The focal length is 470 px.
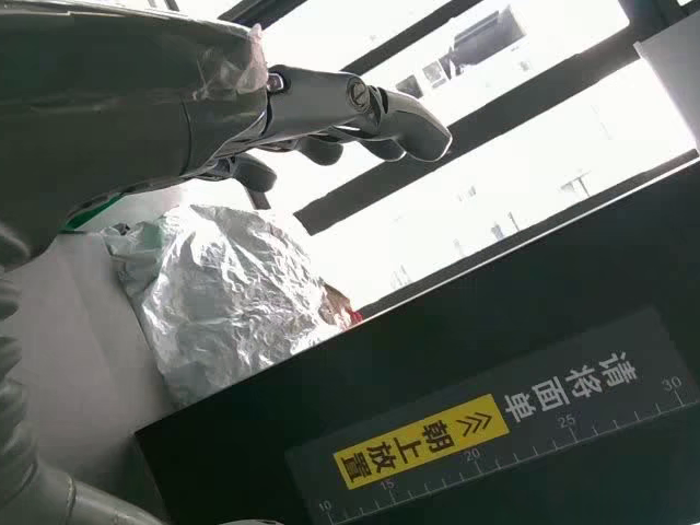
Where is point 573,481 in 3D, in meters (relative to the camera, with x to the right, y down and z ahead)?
(0.114, 0.112, 0.242)

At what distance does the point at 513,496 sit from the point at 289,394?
13.5 centimetres

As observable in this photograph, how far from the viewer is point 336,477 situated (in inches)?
10.84

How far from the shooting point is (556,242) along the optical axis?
0.244 m

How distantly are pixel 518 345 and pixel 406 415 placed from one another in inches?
2.85

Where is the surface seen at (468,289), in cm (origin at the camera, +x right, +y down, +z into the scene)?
(6.3, 1.4, 25.5)

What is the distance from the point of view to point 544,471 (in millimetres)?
246

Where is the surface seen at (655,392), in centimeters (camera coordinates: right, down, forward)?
(14.9, 6.3, 23.3)

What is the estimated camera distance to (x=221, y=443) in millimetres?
295

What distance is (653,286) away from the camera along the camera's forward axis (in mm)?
233

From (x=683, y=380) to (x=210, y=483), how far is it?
0.895 feet

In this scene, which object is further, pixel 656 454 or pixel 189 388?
pixel 189 388

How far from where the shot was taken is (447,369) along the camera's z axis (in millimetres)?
258

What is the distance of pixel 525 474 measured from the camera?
0.815 ft

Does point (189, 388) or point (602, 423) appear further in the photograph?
point (189, 388)

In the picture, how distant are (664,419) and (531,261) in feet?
0.321

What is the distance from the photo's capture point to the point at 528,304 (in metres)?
0.248

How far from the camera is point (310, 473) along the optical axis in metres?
0.279

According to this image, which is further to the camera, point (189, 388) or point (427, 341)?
point (189, 388)

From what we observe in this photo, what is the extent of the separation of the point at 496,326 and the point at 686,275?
9.1 cm

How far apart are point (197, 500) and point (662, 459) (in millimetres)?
267
